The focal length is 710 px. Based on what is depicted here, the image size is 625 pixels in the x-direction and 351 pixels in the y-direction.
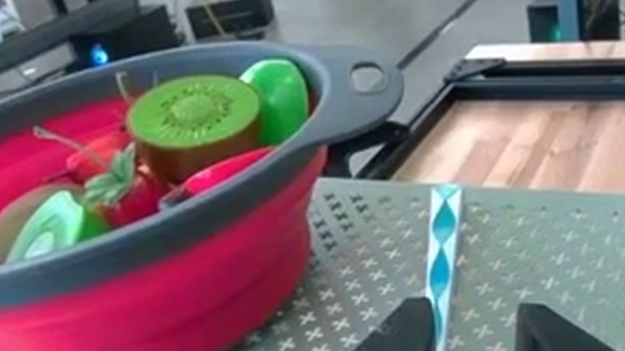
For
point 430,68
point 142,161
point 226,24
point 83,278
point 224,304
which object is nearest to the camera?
point 83,278

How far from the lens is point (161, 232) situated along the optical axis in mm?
206

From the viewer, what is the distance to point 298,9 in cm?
483.1

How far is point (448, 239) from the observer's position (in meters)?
0.29

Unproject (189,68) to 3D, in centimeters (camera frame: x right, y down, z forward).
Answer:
(-5.8, -5.2, 36.0)

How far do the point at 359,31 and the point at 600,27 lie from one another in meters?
1.95

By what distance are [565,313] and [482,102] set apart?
607 millimetres

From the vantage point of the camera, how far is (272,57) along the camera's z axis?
329mm

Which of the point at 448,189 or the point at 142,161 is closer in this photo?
the point at 142,161

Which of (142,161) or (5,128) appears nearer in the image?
(142,161)

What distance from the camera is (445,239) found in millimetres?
292

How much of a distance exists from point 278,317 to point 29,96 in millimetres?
170

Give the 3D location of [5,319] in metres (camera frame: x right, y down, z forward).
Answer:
(-0.088, 0.042, 0.215)

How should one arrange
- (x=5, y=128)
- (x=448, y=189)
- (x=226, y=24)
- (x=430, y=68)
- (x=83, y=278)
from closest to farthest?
(x=83, y=278), (x=448, y=189), (x=5, y=128), (x=430, y=68), (x=226, y=24)

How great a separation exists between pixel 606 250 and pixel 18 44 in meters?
3.37

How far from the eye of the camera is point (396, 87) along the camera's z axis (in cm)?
26.3

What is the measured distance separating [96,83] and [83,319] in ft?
0.57

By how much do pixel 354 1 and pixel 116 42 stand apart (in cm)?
159.8

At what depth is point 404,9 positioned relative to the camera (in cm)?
422.7

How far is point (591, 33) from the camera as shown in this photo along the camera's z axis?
2.09 metres

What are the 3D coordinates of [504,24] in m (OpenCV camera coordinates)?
(1.007, -0.787, 3.618)

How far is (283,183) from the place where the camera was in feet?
0.77

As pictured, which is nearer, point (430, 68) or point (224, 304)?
point (224, 304)
